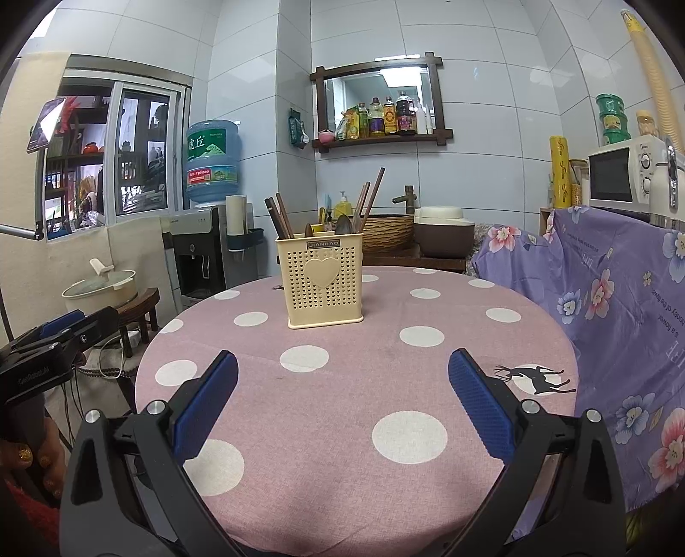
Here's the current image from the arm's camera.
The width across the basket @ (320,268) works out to thirteen centimetres.
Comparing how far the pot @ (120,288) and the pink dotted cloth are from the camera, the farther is the pot.
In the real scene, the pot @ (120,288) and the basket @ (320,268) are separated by sixty centimetres, point to point.
